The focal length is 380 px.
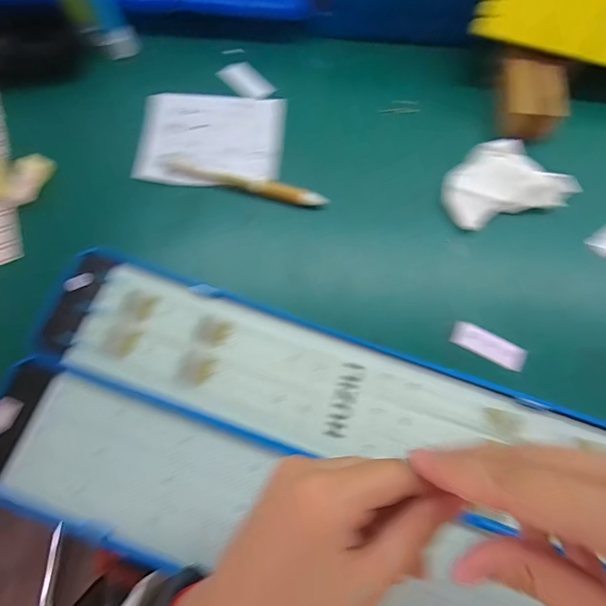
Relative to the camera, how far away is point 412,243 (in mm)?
506

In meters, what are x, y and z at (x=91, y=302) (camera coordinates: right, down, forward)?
(-0.157, -0.001, 0.281)

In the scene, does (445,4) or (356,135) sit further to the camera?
(356,135)

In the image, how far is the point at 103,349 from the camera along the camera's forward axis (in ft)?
0.88

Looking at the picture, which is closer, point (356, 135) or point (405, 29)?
point (405, 29)

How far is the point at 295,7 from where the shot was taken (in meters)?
0.35

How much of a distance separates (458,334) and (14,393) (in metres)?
0.32

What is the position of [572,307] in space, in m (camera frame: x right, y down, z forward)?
(0.296, 0.005, 0.415)

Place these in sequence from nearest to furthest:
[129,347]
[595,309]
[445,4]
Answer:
[129,347]
[445,4]
[595,309]

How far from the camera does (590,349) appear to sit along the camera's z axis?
40.9cm

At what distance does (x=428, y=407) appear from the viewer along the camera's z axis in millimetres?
266

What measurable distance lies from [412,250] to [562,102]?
0.23 meters

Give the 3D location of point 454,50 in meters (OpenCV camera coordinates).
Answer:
(0.147, -0.245, 0.366)

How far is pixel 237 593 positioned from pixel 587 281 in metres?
0.43

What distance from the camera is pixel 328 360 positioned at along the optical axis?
27.5 centimetres

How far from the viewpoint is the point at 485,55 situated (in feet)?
1.17

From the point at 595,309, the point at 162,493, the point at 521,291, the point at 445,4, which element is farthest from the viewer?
the point at 521,291

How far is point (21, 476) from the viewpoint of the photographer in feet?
0.80

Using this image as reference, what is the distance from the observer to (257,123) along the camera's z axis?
0.34 meters

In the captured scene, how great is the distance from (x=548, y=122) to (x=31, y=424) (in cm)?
45.9

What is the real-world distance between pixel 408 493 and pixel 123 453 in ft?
0.61

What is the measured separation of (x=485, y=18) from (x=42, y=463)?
1.550ft

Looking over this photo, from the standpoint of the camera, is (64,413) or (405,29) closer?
(64,413)
